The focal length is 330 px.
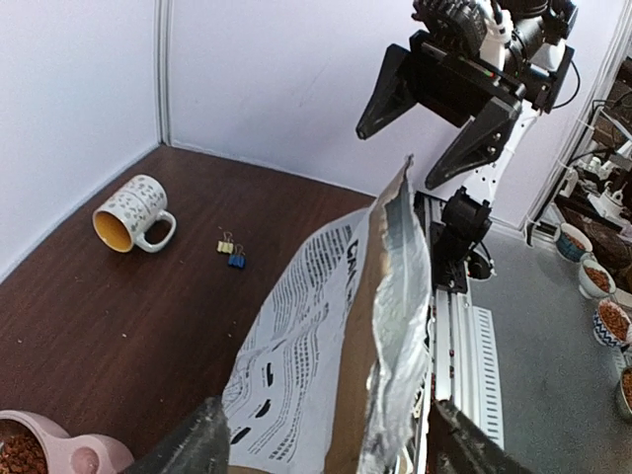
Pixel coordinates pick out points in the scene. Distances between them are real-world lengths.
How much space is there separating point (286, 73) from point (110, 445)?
74.7 cm

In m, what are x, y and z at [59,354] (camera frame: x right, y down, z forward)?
(-0.363, 0.147, 0.340)

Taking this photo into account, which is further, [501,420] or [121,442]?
[501,420]

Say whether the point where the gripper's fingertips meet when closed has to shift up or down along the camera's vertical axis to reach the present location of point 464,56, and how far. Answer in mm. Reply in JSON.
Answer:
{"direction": "up", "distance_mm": 192}

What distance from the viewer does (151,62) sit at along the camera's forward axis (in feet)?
2.199

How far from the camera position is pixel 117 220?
0.495 meters

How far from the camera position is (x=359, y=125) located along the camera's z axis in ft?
0.791

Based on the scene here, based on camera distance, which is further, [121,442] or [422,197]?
[422,197]

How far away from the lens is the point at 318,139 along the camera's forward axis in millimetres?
762

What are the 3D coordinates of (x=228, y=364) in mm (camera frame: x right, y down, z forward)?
(-123, 151, 397)

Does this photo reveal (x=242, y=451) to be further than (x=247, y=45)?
No

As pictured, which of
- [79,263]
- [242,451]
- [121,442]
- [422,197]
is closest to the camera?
[242,451]

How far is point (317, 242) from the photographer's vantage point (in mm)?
301

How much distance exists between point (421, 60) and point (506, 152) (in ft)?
1.087

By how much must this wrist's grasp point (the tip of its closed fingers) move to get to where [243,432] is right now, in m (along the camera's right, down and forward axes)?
(-0.052, 0.063, 0.089)

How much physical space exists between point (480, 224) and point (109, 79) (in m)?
0.801

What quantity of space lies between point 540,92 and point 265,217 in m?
0.543

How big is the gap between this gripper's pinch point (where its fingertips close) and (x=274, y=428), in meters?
0.098

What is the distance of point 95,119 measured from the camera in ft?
1.850

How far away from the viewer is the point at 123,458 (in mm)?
258

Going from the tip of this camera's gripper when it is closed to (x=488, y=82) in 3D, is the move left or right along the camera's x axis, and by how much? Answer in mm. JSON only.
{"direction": "right", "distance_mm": 113}

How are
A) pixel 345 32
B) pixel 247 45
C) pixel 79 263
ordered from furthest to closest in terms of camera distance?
pixel 247 45 → pixel 345 32 → pixel 79 263

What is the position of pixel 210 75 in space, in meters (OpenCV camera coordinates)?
(-0.280, -0.421, 0.713)

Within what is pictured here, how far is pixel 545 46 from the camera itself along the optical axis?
302 mm

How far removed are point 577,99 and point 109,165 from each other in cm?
108.0

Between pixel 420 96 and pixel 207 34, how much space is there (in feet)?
2.114

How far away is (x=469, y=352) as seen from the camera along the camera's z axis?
0.470m
